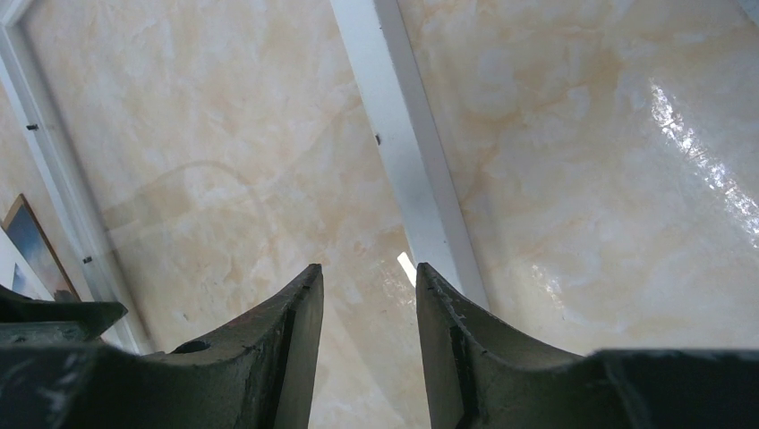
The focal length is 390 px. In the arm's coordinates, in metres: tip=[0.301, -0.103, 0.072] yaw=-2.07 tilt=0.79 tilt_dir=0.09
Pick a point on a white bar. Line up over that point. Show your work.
White bar: at (370, 20)
Spot straight below the gripper: (424, 236)
Error right in the picture ≈ -0.028 m
Error up in the picture ≈ 0.102 m
Picture right, in the arm's axes = (cos(yaw), sin(yaw)) = (cos(-2.07), sin(-2.07)) = (-0.479, -0.878)
Picture up, in the arm's axes = (-sin(yaw), cos(yaw)) = (0.878, -0.479)
Move = error right * picture right + error up * picture up = -0.028 * (-0.479, -0.878) + 0.102 * (0.878, -0.479) = (0.103, -0.024) m
Goal = tip + move = (0.301, -0.103) + (0.103, -0.024) = (0.404, -0.127) m
Distance to move = sqrt(0.103^2 + (-0.024)^2) = 0.106 m
Lined up before the move (within 0.02 m)? 0.106 >= 0.02, so no
